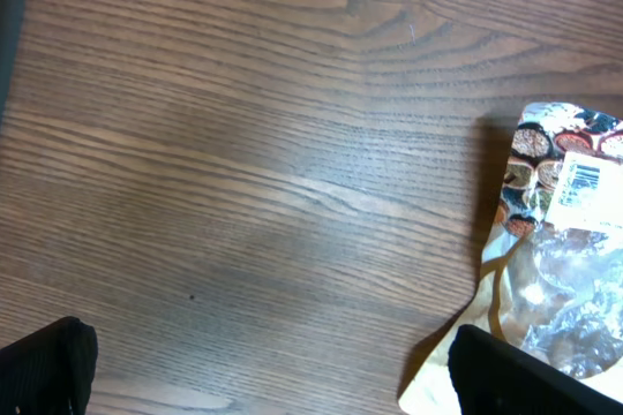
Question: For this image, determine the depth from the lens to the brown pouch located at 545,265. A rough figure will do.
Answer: approximately 23 cm

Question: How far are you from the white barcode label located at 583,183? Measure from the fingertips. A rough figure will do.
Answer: approximately 22 cm

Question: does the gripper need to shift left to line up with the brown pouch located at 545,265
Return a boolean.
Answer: false

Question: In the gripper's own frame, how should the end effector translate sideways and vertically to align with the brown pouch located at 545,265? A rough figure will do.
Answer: right by 17 cm; down by 6 cm

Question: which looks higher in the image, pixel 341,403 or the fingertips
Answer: the fingertips

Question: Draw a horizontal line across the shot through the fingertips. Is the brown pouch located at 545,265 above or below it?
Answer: above

